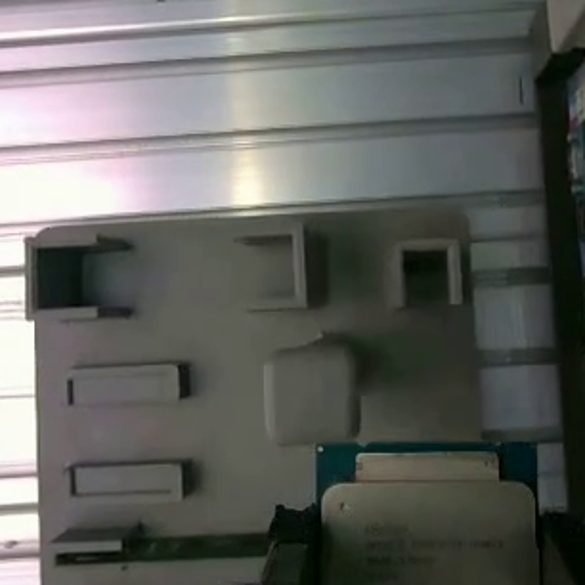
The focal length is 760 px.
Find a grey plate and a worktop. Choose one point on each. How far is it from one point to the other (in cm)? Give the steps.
Grey plate: pixel (157, 318), depth ≈ 37.3 cm
Worktop: pixel (213, 14), depth ≈ 39.1 cm
Difference in the image plane ≈ 15.8 cm
Depth difference = 39.1 − 37.3 = 1.8 cm
Straight-line distance = √(difference in the image plane² + depth difference²) = √(15.8² + 1.8²) = 15.9 cm
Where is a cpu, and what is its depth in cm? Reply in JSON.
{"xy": [425, 566], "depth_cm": 14.3}
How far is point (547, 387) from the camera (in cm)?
37.6
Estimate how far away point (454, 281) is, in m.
0.336
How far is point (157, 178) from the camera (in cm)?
38.4
